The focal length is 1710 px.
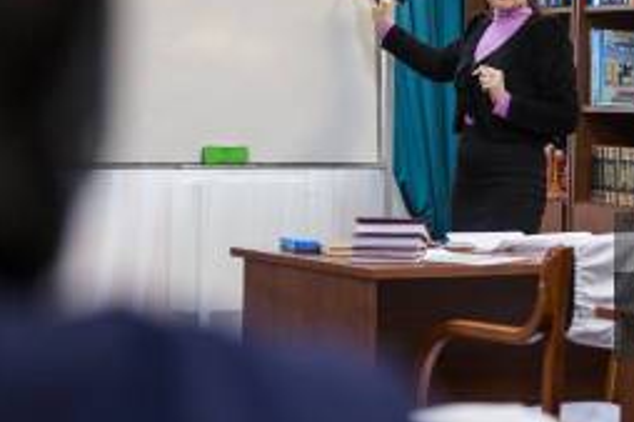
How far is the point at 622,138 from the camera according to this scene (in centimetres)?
731

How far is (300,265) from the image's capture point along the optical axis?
4845mm

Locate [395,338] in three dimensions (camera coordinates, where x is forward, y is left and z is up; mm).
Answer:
(4612, -211, -341)

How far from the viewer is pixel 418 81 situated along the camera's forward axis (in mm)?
7728

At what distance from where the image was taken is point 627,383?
10.5 feet

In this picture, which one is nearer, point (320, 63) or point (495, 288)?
point (495, 288)

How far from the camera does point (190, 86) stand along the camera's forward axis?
20.7 ft

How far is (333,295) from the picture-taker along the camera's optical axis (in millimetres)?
4739

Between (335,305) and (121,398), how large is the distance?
4.19 meters

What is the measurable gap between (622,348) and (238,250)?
1891mm

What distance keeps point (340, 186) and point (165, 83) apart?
94 cm

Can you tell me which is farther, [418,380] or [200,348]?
[418,380]

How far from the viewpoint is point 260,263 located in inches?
202

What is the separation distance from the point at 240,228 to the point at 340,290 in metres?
2.08

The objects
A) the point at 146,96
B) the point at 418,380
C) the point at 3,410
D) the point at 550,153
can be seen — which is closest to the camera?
the point at 3,410

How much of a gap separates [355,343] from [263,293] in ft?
1.90

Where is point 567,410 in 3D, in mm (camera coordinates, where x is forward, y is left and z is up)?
(4556, -668, -533)

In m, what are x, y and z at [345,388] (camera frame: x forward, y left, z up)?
(0.60, -0.01, -0.06)

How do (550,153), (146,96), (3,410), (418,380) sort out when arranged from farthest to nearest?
1. (550,153)
2. (146,96)
3. (418,380)
4. (3,410)

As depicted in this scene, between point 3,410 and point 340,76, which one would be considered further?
point 340,76

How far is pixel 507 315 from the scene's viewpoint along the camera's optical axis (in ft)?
15.7

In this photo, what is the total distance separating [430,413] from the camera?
1.03 meters

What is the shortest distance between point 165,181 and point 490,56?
5.11ft
